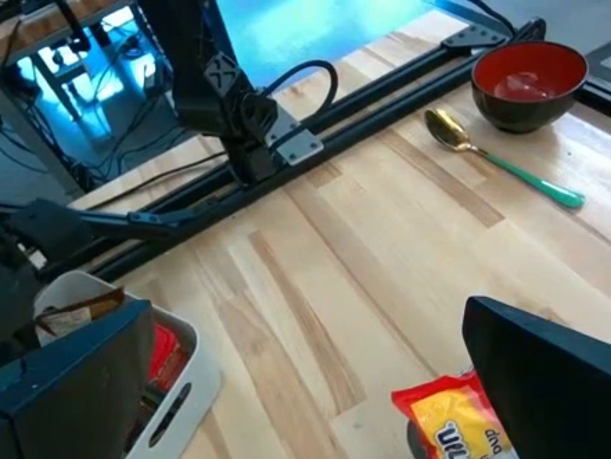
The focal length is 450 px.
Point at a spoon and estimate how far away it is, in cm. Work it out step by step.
Pixel: (444, 126)
Edge pixels: (425, 117), (576, 208)
Apparent span = sqrt((576 - 425)^2 + (208 - 117)^2) = 176 px
True span ≈ 19.5 cm
Depth = focal length * true span / apparent span = 450 * 19.5 / 176 = 49.9 cm
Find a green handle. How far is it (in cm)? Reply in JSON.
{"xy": [567, 198], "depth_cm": 45.0}
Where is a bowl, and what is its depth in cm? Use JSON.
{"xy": [531, 74], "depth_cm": 51.8}
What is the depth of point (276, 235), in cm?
52.8
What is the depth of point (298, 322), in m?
0.450
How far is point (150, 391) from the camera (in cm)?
35.9
